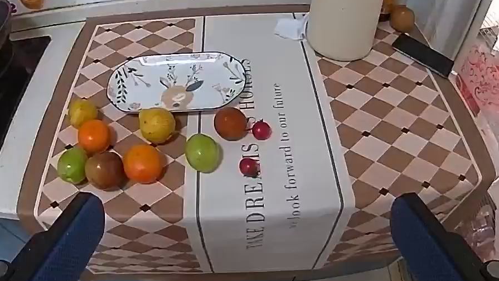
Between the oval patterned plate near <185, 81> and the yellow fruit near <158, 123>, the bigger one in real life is the oval patterned plate.
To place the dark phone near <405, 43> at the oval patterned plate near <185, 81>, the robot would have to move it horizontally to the left in the image.
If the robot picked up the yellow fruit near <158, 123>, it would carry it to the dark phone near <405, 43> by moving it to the right in the frame.
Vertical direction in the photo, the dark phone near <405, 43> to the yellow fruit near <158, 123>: down.
